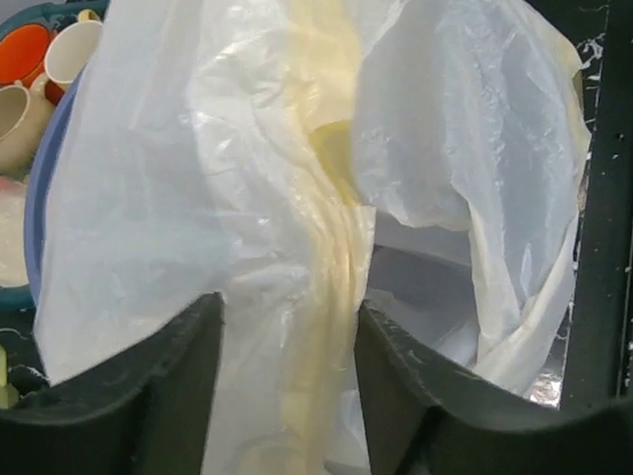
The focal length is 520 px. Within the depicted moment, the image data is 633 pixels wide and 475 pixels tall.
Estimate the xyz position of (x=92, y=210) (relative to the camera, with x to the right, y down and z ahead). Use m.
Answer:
(-0.068, -0.008, 0.154)

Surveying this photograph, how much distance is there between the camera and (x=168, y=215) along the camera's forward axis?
0.15m

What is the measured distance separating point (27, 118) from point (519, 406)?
58.1 centimetres

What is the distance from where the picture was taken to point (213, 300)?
0.456 ft

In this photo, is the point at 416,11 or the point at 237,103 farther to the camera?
the point at 416,11

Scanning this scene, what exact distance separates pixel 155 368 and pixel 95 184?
85 mm

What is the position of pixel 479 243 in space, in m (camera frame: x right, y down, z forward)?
(0.052, 0.002, 0.170)

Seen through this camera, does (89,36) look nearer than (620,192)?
No

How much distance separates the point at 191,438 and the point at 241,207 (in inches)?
2.35

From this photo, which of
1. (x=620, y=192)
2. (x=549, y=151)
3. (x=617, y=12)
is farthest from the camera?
(x=617, y=12)

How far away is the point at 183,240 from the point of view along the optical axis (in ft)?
0.47

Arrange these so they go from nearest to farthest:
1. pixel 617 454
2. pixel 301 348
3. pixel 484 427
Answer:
pixel 617 454
pixel 484 427
pixel 301 348

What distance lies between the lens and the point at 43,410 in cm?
6.8

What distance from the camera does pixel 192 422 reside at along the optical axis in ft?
0.38

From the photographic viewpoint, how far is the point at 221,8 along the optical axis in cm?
15.3

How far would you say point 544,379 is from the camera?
0.42 metres

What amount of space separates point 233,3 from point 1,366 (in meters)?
0.48

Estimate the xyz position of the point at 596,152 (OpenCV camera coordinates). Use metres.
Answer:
(0.253, -0.077, 0.480)

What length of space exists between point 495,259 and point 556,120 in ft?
0.20

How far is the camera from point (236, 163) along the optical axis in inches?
5.56

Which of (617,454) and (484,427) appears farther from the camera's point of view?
(484,427)

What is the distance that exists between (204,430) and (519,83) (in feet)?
0.52

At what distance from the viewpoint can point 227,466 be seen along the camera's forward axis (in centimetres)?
16.5
